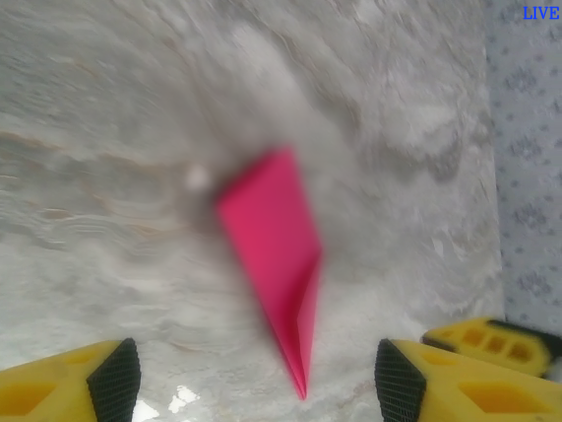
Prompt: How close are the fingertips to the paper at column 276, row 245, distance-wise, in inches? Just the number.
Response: 8.2

